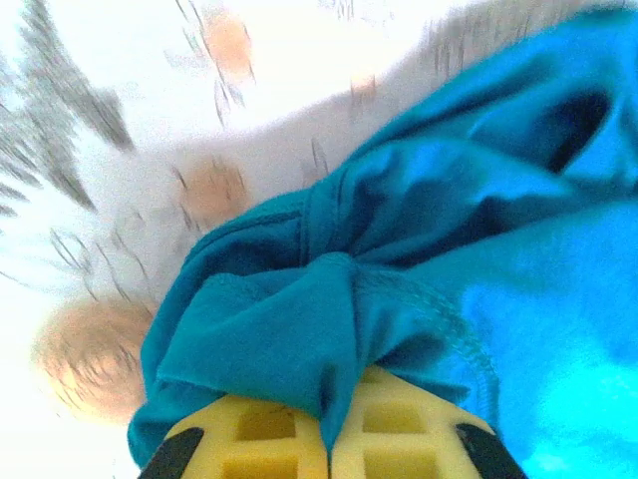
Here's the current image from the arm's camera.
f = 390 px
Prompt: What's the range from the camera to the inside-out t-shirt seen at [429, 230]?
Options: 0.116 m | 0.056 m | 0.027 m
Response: 0.116 m

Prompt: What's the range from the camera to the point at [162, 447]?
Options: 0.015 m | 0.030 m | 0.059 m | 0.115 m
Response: 0.059 m

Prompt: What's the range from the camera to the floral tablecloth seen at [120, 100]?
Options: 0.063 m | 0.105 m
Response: 0.105 m

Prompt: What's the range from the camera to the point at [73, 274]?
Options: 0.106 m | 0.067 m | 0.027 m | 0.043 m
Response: 0.106 m

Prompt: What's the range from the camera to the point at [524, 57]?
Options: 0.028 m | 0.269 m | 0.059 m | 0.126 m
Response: 0.126 m

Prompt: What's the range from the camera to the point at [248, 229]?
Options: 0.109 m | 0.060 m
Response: 0.109 m

